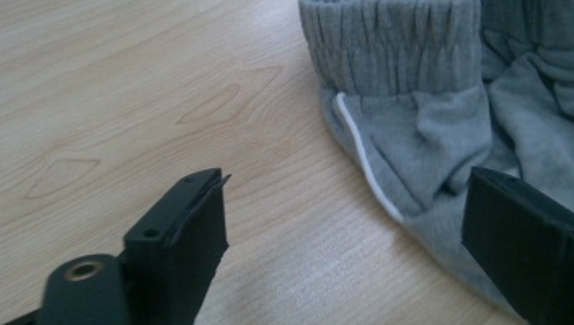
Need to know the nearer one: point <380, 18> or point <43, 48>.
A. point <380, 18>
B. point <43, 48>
A.

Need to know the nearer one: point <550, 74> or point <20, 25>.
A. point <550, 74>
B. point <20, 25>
A.

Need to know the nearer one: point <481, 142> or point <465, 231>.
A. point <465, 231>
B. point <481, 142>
A.

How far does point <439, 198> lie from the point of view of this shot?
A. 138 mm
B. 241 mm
A.

